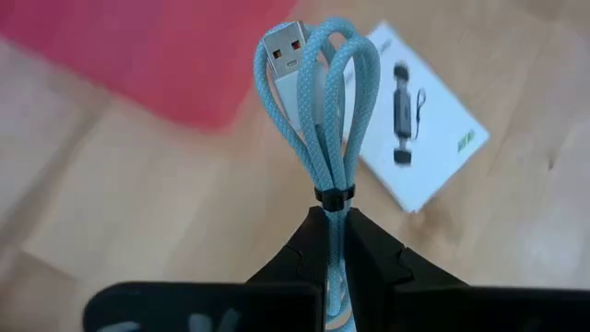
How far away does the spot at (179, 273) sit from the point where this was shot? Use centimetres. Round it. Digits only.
21

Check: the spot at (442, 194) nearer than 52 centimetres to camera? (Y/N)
Y

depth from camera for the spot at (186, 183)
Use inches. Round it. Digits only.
9

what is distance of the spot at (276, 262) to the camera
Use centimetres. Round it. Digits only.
7

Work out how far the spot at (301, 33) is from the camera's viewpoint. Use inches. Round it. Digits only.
3

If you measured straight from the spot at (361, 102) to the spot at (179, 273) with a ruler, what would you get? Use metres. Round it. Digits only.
0.19

